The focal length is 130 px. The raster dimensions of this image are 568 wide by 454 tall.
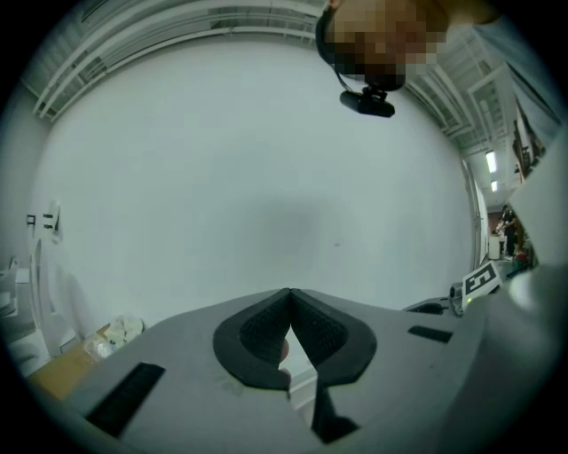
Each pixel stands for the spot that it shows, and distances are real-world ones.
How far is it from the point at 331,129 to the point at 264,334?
2.179 ft

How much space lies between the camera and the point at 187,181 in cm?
40.6

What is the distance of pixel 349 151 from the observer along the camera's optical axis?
0.486m

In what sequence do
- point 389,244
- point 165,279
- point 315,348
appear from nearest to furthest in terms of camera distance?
point 315,348
point 165,279
point 389,244

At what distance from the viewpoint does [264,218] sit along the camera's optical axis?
44.9 cm

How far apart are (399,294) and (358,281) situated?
333 millimetres

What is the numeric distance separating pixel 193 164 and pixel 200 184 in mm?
88

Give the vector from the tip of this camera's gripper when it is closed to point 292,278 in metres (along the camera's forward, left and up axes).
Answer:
(0.348, -0.028, -0.136)

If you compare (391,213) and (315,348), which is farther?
(391,213)

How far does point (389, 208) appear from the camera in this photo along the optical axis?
513mm

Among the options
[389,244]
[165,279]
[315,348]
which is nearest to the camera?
[315,348]

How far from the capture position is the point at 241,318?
64 millimetres

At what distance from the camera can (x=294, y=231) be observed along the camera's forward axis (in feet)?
1.515

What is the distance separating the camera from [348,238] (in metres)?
0.493

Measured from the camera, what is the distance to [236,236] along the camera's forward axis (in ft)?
1.424

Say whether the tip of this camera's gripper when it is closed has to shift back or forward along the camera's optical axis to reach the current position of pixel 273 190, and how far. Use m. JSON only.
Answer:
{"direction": "forward", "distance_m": 0.343}

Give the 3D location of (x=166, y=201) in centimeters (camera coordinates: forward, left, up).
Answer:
(39.3, 42.0, 8.8)

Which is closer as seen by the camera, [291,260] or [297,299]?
[297,299]

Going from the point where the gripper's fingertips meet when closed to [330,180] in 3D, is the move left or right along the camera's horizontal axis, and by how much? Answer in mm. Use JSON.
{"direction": "right", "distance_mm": 175}

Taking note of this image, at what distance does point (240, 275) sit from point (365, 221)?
526 mm

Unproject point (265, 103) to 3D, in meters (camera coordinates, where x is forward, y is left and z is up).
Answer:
(0.441, 0.069, 0.513)

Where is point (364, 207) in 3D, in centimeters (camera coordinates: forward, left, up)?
(50.2, -33.9, 7.9)

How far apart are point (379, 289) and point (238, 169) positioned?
781 mm

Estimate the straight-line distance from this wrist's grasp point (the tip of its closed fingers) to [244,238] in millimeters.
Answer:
355

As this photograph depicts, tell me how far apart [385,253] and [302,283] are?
40.4 cm

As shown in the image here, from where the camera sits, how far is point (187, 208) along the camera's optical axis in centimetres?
40.6

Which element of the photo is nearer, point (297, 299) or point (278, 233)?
point (297, 299)
